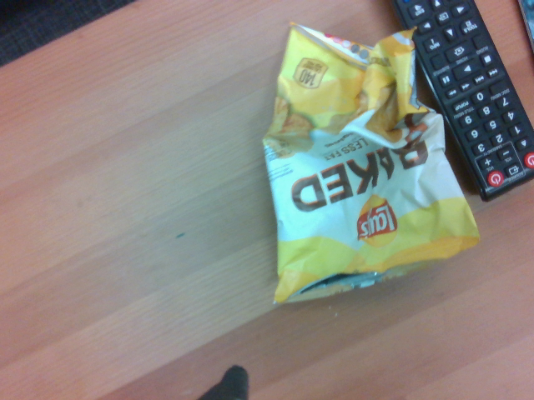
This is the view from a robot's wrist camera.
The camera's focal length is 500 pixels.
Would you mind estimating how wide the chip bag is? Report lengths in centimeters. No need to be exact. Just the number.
10

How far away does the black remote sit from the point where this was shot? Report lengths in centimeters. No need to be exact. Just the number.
29

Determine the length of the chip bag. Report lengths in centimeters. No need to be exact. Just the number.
14

